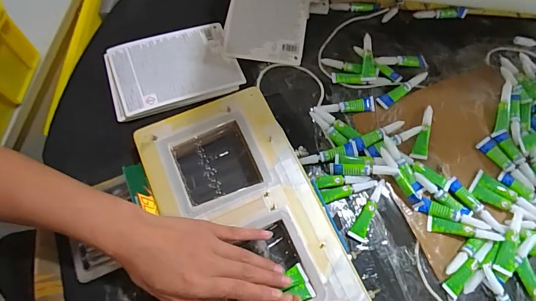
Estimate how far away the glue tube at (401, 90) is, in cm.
49.3
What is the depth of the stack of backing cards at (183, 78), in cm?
49.5
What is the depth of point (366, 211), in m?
0.419
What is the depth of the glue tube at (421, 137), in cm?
46.4
